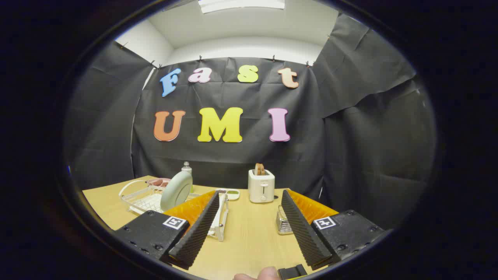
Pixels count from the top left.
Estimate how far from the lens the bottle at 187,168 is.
approximately 65.0 cm
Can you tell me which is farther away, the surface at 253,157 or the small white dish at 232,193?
the surface at 253,157
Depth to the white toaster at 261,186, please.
approximately 56.8 cm
